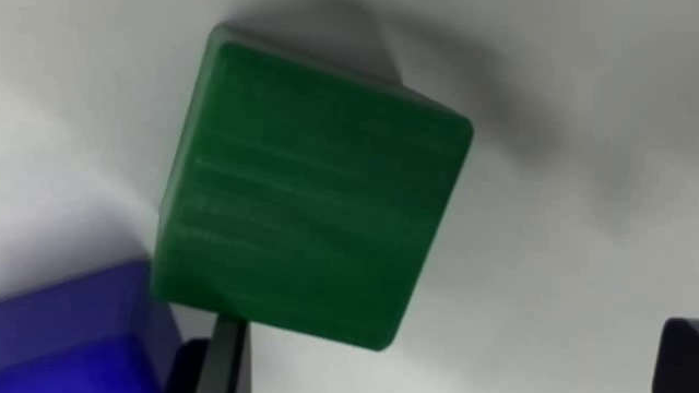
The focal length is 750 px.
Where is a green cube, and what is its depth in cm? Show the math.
Location: (316, 186)
Edge pixels: (176, 157), (430, 242)
Apparent size = √((430 − 176)² + (242 − 157)²) = 268 px
Physical size ≈ 5.1 cm
Distance = focal length × physical size / apparent size = 750 × 5.1 / 268 = 14.3 cm
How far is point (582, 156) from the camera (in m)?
0.199
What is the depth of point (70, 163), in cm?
18.0
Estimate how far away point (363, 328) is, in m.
0.151
